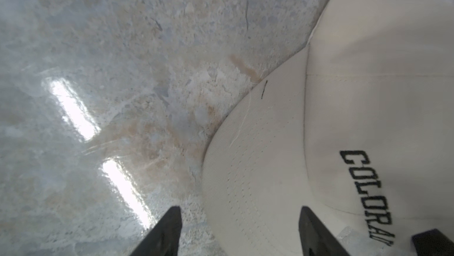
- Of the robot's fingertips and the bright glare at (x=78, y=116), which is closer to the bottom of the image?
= the robot's fingertips
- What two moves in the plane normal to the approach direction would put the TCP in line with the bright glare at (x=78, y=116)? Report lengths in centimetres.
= 8.9 to the left / 3.2 up
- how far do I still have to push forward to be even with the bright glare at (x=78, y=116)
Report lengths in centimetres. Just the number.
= 3.1
